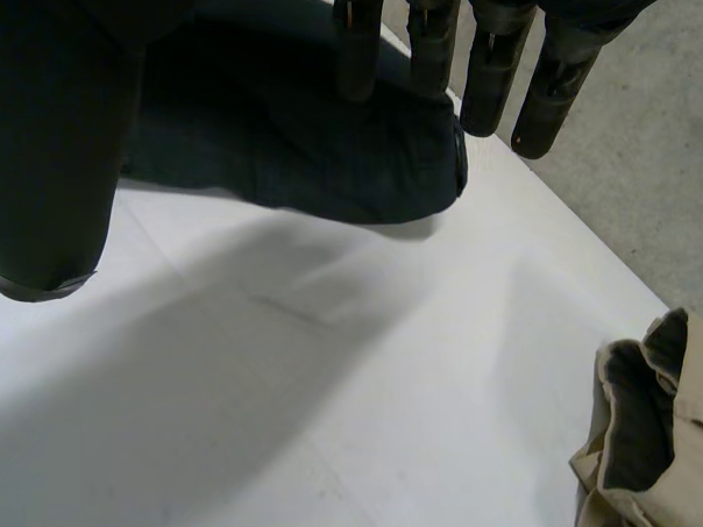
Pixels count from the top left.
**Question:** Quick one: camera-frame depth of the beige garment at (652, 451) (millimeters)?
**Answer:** 280 mm.

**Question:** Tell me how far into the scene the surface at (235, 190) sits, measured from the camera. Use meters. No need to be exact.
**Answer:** Around 0.25 m.

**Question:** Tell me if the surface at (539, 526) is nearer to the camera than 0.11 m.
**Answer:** nope

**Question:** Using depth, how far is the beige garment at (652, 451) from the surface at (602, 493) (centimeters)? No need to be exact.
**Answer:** It comes to 7 cm.

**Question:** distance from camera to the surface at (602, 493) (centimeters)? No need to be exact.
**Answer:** 24 cm.

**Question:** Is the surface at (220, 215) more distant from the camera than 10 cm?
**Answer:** yep

